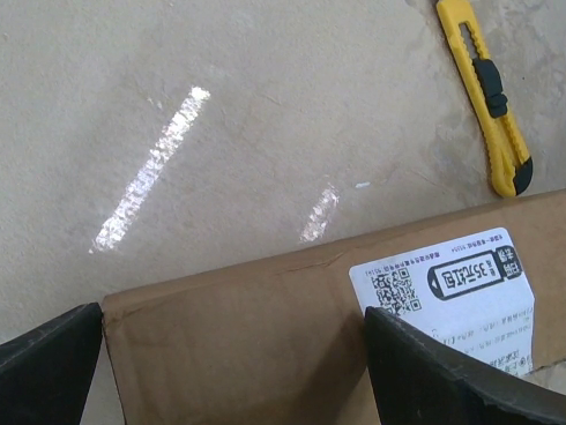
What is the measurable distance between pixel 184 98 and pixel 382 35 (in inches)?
5.05

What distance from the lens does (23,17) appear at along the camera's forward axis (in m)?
0.199

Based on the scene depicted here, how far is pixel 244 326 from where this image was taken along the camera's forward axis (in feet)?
0.463

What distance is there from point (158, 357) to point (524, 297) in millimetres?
143

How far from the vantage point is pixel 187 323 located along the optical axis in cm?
13.6

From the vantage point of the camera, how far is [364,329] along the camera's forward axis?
15.1 cm

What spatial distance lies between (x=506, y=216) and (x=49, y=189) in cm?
19.6

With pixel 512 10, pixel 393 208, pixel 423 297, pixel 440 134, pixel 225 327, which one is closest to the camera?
pixel 225 327

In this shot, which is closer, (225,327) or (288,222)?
(225,327)

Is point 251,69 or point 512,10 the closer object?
point 251,69

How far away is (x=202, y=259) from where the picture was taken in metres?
0.216

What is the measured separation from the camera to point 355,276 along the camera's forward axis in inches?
6.24

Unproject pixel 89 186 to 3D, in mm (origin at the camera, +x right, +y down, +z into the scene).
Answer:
(-88, -12, 200)

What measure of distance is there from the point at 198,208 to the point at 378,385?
12.4cm

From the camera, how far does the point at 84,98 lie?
0.205m

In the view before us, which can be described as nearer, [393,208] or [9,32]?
[9,32]

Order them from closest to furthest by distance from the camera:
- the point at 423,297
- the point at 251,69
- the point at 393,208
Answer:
the point at 423,297 < the point at 251,69 < the point at 393,208

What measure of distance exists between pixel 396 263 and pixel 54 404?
0.389ft

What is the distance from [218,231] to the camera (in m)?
0.221

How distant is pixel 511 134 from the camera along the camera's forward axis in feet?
0.960

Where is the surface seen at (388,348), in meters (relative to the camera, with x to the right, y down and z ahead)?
(0.029, 0.037, 0.122)

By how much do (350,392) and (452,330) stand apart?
0.046 metres

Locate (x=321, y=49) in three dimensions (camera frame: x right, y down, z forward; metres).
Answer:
(0.021, -0.090, 0.257)
